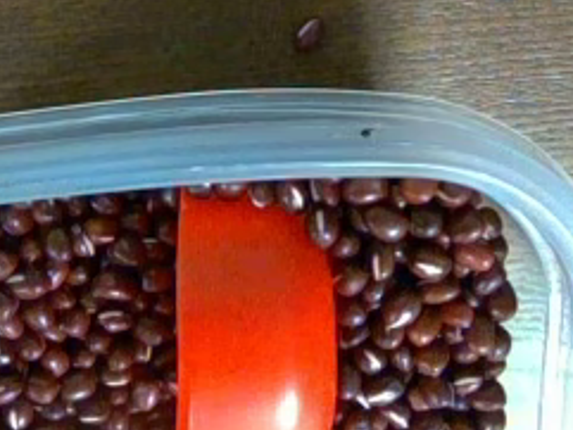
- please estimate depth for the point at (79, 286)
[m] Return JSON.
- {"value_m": 0.148}
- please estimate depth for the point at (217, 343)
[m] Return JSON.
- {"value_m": 0.134}
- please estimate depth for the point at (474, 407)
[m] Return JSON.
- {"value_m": 0.155}
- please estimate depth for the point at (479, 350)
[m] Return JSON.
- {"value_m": 0.149}
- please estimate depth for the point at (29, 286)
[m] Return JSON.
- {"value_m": 0.143}
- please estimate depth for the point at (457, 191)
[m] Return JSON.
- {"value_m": 0.138}
